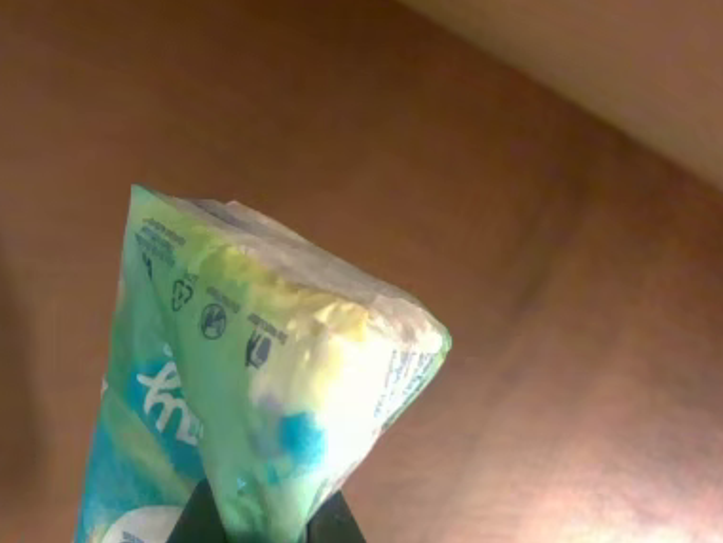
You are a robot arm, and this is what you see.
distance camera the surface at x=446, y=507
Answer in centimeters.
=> approx. 20.5cm
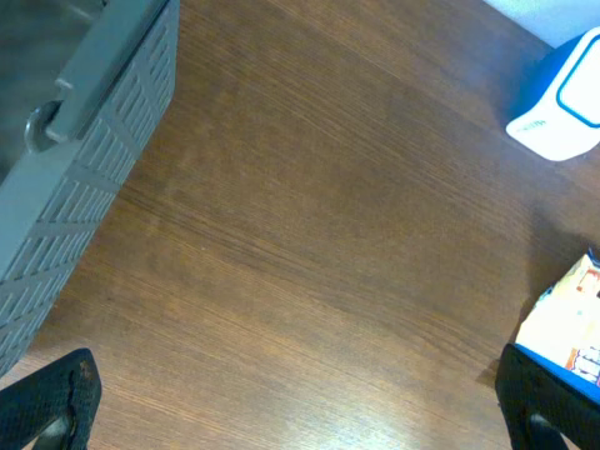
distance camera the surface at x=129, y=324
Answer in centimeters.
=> approx. 41.3cm
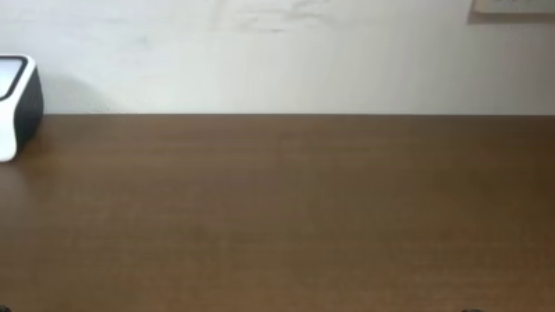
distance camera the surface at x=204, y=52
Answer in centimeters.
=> approx. 59.2cm
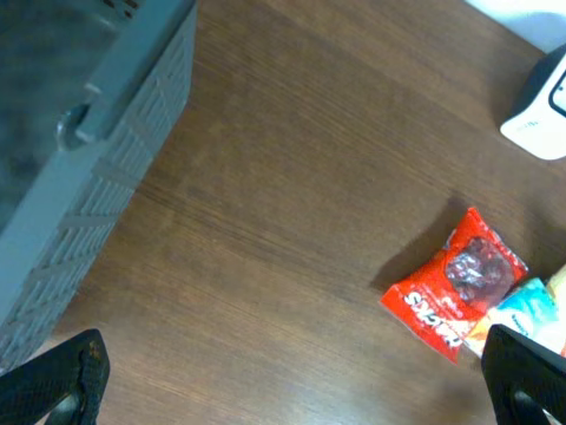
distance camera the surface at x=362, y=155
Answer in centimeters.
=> approx. 46.9cm
